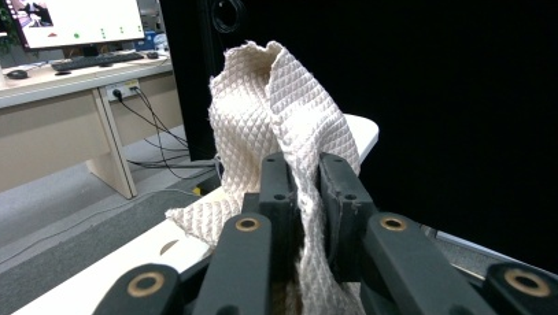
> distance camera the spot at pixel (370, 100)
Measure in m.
about 1.139 metres
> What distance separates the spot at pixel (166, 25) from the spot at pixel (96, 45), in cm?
about 69.7 centimetres
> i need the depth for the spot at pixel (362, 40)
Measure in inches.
about 41.8 inches
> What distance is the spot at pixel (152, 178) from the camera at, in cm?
about 192.7 centimetres
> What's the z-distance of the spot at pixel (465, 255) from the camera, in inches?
about 50.6 inches
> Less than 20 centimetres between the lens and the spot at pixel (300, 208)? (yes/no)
yes
